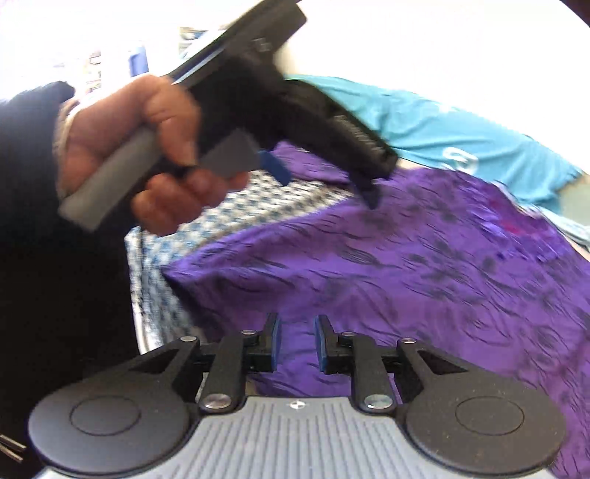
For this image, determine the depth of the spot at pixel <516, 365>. Approximately 17.4 cm.
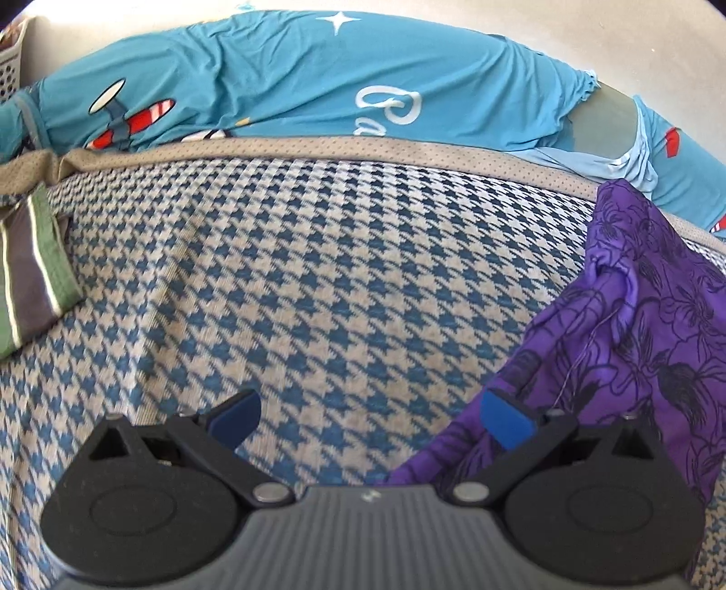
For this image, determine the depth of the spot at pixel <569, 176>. Approximately 36.1 cm.
